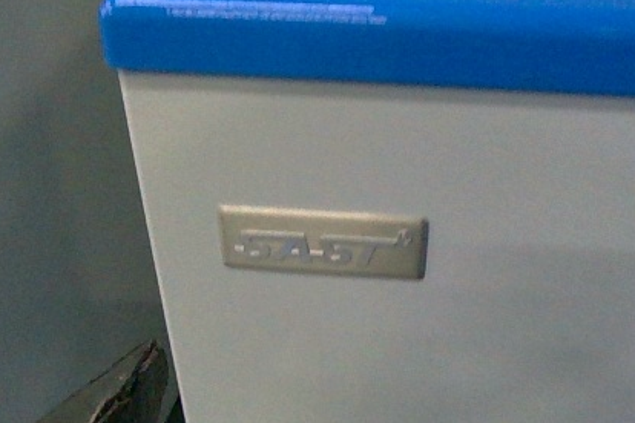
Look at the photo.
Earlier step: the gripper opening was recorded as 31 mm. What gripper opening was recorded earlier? 31 mm
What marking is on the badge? The badge has raised lettering that appears to read SAST.
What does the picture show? It shows a close-up of a white surface with a metallic brand badge, a blue strip along the top, and a grey background at the left.
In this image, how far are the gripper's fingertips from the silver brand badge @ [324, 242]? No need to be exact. roughly 5 in
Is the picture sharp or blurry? The picture is somewhat blurry and grainy.
